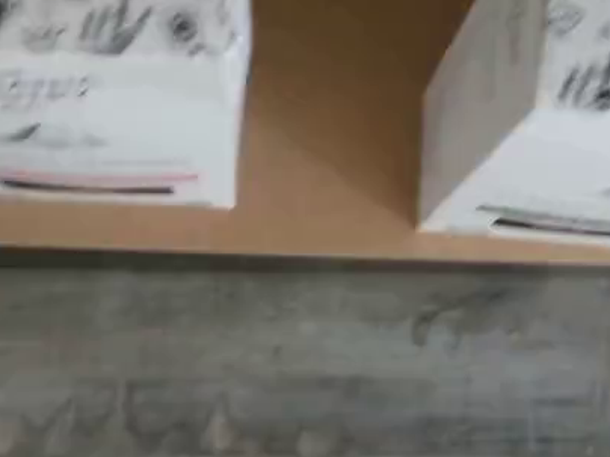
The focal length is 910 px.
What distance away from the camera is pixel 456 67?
0.34 metres

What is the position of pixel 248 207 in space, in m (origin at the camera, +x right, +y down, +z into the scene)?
(-0.026, -0.010, 0.412)

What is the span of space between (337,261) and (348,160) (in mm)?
80

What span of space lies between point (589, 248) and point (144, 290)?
22.0 cm

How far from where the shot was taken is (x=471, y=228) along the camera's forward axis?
15.56 inches

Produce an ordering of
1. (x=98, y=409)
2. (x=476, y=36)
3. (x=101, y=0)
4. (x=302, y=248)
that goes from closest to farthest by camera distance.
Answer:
(x=101, y=0), (x=476, y=36), (x=302, y=248), (x=98, y=409)

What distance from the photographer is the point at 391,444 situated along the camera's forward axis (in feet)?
1.52

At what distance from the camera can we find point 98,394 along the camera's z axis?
0.46 m

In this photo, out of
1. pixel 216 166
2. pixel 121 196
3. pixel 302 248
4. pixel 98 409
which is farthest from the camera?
pixel 98 409

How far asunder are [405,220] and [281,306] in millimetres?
94

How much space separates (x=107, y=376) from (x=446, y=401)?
175 millimetres

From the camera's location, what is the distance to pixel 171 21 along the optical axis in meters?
0.23

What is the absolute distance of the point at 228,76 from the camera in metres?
0.25

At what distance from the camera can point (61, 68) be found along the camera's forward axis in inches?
9.42

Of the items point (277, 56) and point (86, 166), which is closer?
point (86, 166)

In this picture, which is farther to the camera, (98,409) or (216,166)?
(98,409)

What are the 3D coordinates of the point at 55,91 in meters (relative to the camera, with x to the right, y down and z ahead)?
(-0.070, -0.038, 0.255)

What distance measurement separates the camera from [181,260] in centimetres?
47.5

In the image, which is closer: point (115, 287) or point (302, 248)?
point (302, 248)

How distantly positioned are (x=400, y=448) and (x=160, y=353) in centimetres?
13.2

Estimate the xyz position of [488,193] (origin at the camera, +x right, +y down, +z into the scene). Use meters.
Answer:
(0.065, -0.012, 0.329)

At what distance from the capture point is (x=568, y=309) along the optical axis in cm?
48.5

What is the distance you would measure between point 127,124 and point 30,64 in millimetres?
52
